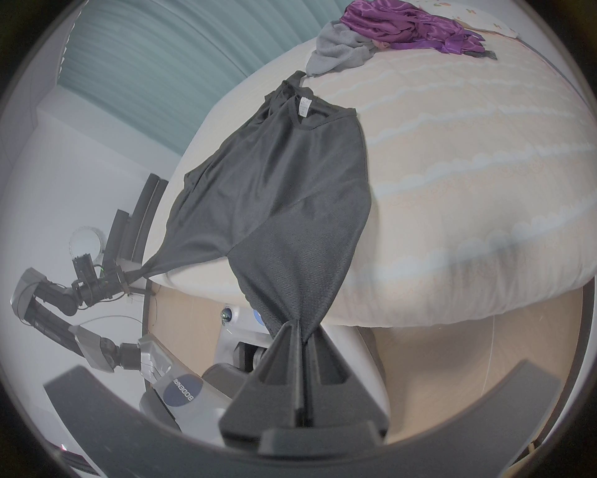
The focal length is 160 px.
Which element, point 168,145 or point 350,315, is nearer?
point 350,315

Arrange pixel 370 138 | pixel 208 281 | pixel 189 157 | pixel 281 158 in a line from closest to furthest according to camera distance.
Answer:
pixel 370 138 < pixel 281 158 < pixel 208 281 < pixel 189 157

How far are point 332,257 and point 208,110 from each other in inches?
85.57

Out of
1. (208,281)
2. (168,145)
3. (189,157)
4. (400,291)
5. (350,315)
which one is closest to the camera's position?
(400,291)

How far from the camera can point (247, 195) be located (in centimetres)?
23.7

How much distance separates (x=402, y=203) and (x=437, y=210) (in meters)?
0.03

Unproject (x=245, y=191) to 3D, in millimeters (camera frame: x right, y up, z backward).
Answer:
(-82, 75, -242)

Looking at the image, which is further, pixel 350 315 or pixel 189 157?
pixel 189 157

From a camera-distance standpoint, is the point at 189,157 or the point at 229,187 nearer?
the point at 229,187

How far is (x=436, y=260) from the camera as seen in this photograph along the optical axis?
10.4 centimetres

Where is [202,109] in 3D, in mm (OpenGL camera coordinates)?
(-1073, 1461, -1334)

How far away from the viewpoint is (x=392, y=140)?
150mm

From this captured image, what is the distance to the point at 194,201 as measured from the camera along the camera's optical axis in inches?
13.96

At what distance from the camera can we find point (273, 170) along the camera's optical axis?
226 mm

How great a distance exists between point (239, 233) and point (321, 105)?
23.9 centimetres

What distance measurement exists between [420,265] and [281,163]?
0.687 feet

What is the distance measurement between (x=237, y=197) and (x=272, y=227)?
11.7 centimetres

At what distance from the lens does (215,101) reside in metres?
1.27

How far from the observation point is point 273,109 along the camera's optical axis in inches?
11.14

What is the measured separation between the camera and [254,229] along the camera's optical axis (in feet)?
0.64

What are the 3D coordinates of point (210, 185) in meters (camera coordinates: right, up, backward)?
(-0.204, 0.126, -0.338)

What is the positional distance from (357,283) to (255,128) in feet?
1.19

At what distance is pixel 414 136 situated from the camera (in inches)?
5.37
